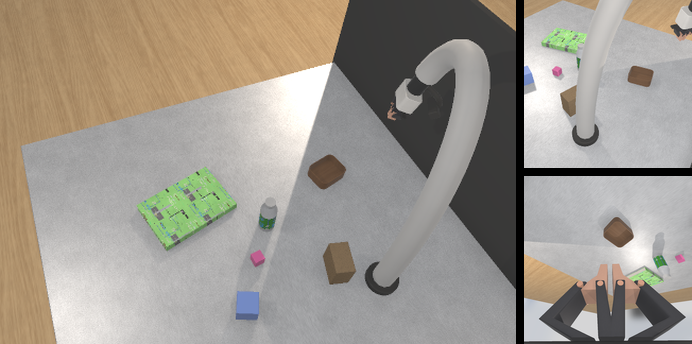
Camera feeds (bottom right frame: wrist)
depth from camera for the cube at column 680, row 258 approx. 45.2 cm
depth from camera for the tray at column 618, row 232 approx. 36.0 cm
depth from camera for the book at column 645, row 276 approx. 59.5 cm
depth from camera for the surface at column 539, row 252 approx. 45.1 cm
depth from camera for the surface at column 600, row 177 approx. 23.5 cm
depth from camera for the bottle at column 662, row 266 approx. 40.7 cm
Tell me how far into the scene the surface at column 537, row 255 sits, measured from the camera. approx. 46.5 cm
